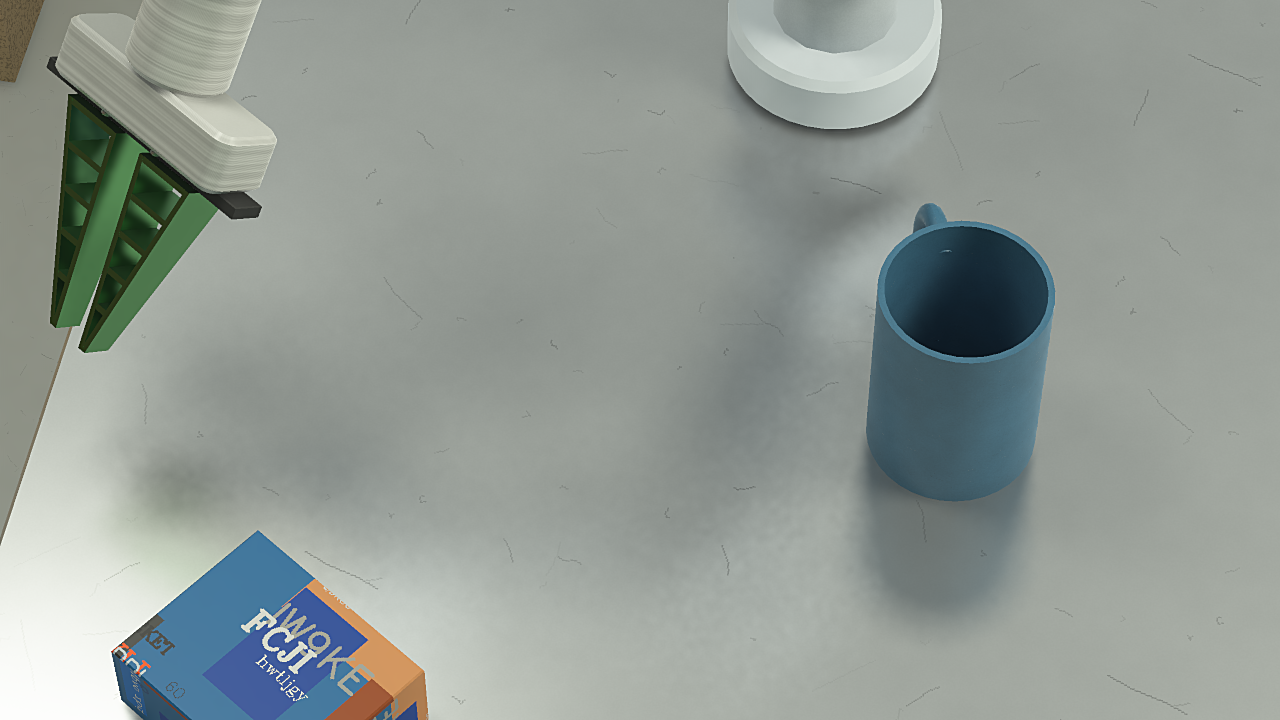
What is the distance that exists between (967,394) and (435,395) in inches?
10.14

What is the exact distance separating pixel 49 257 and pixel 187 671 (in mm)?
1214

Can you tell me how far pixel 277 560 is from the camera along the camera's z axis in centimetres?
171.2

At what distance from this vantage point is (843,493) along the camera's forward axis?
1.783 m

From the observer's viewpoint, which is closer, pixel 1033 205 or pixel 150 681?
pixel 150 681

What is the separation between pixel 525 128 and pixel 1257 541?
409mm

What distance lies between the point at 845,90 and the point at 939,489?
21.8 centimetres

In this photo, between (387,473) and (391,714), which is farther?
(387,473)

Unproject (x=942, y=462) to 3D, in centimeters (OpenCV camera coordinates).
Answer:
(13.5, 4.6, 175.6)

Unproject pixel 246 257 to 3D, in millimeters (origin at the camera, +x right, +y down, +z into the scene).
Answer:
(-186, -48, 1861)

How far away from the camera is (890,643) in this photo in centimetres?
173.6

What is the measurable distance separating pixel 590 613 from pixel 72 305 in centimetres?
26.5

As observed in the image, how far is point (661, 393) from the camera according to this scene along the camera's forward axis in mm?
1815

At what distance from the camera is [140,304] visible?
1715 millimetres

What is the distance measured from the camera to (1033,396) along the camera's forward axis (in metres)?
1.743

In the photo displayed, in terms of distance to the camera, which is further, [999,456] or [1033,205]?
[1033,205]

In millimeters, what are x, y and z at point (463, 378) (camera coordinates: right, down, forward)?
(-82, 9, 1820)

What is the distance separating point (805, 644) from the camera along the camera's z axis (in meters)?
1.736

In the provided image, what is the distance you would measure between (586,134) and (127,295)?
11.53 inches

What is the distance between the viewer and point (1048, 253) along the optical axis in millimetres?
1862

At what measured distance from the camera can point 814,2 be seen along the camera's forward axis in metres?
1.863
